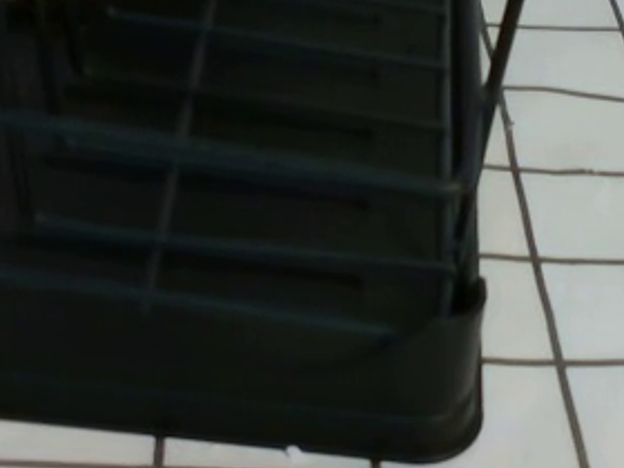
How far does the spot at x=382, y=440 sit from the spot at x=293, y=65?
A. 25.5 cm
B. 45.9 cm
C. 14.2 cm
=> C.
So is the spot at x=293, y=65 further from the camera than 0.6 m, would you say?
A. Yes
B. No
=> B.
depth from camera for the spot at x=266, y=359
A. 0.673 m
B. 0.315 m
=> B.
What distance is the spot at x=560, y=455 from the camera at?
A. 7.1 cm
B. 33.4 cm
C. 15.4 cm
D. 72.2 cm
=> B.
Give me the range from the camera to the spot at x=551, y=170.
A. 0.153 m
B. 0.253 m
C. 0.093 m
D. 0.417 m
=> D.
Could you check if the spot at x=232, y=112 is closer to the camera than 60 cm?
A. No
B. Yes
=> B.
